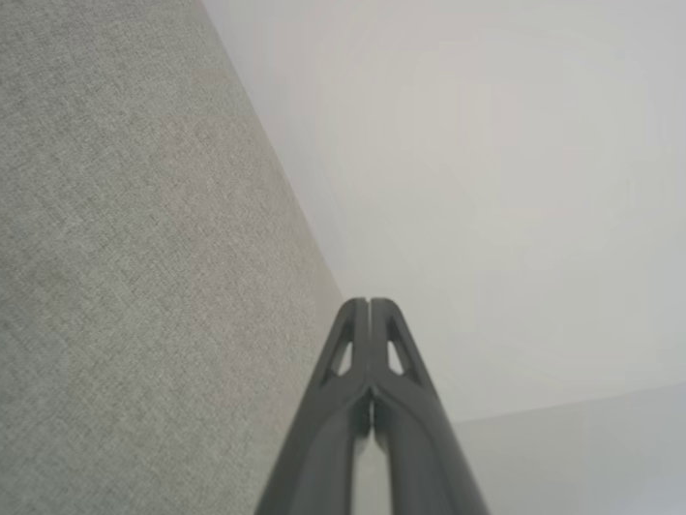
Question: How far away does the spot at pixel (33, 326) sit from the point where this was shot?
Answer: It's roughly 16.6 centimetres from the lens.

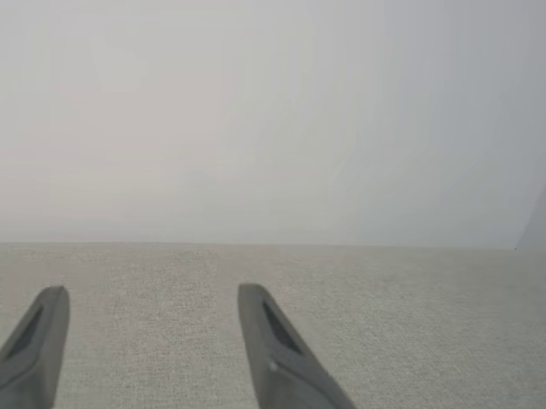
Question: How far away does the spot at pixel (430, 393) sit from the point where this was shot?
Answer: It's roughly 29.5 centimetres from the lens.

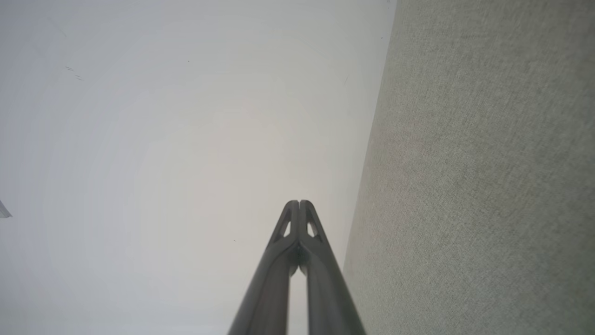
Question: How far away does the spot at pixel (482, 294) sit from the point where this was shot?
Answer: It's roughly 15.0 centimetres from the lens.

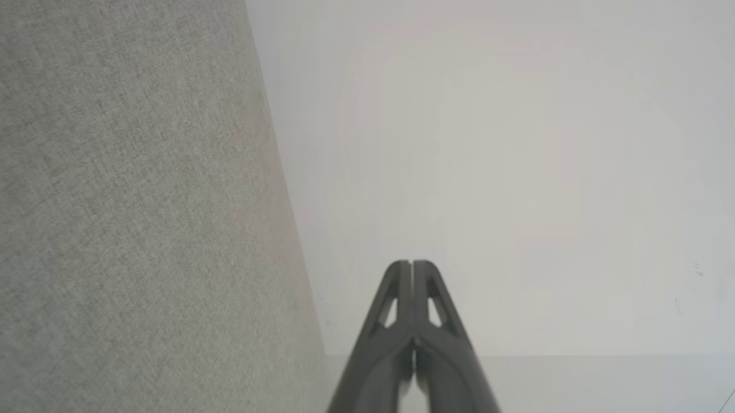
Question: How far away does the spot at pixel (18, 410) sit from the point where this was shot?
Answer: It's roughly 14.6 centimetres from the lens.

